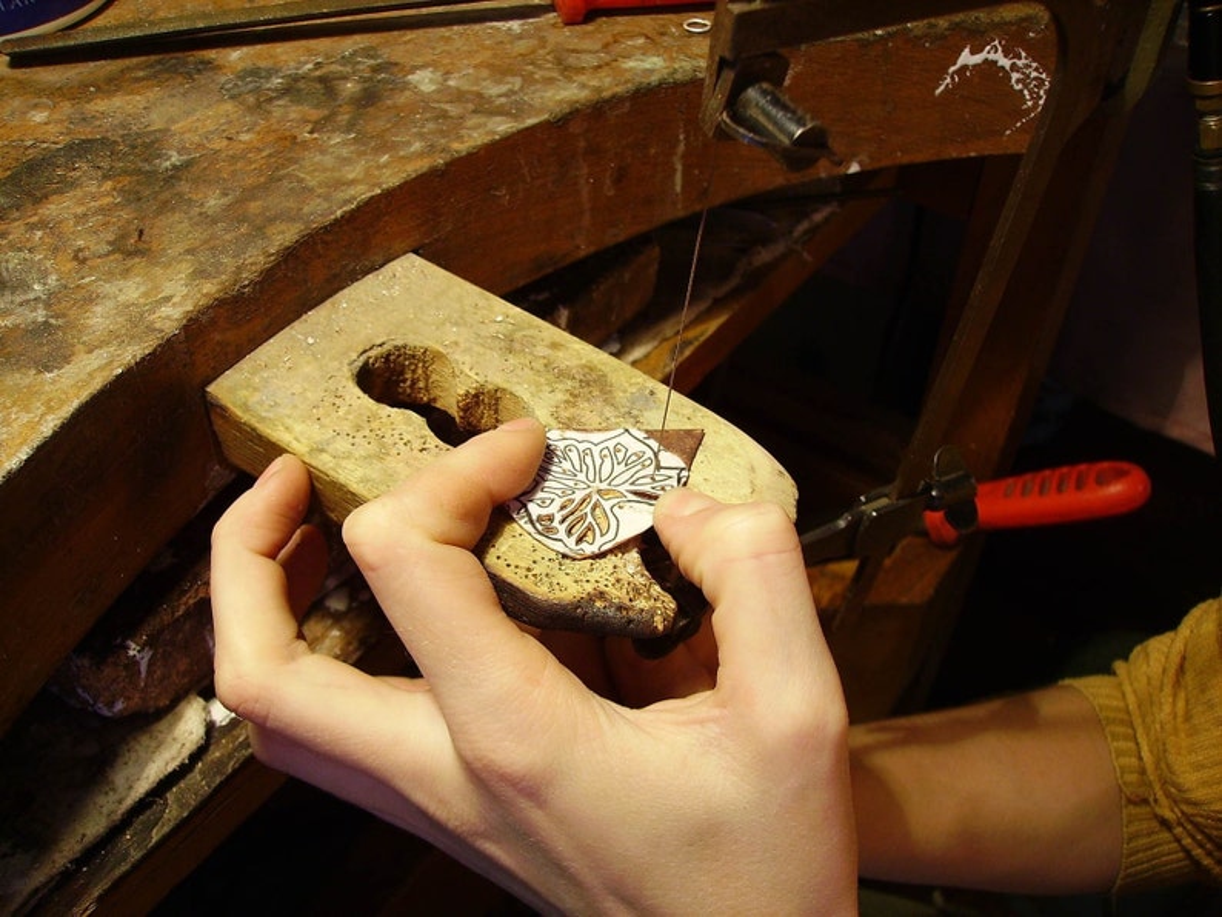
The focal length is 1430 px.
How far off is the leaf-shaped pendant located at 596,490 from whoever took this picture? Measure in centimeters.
~29.4 centimeters

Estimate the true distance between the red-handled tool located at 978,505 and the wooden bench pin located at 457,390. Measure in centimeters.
~15.4 centimeters

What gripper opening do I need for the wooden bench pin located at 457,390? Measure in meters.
~0.054 meters

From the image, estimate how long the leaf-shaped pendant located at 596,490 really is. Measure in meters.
~0.040 meters

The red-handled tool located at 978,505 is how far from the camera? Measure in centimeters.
~39.2 centimeters

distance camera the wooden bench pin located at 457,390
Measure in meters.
~0.323 meters

